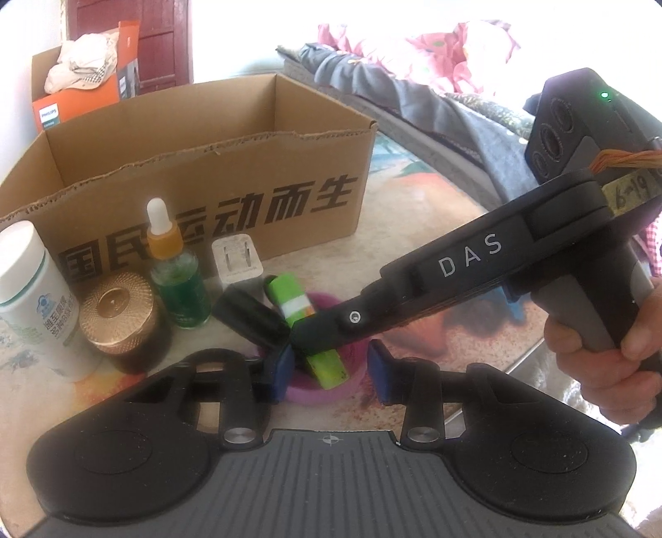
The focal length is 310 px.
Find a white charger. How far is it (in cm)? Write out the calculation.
Position in the image: (237, 260)
Endpoints: (218, 275), (261, 263)
Size in the image = √((261 − 218)² + (275 − 263)²) = 45 px
Physical size ≈ 2.6 cm
Depth = focal length × physical size ÷ size in the image = 310 × 2.6 ÷ 45 = 17.9 cm
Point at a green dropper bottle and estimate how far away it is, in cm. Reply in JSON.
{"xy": [175, 277], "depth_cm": 15.9}
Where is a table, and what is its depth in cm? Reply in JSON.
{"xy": [413, 231], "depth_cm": 30.3}
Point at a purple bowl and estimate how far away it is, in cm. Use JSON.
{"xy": [312, 395], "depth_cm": 15.2}
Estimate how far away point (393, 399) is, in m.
0.09
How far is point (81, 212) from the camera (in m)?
0.13
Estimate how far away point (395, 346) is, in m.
0.21
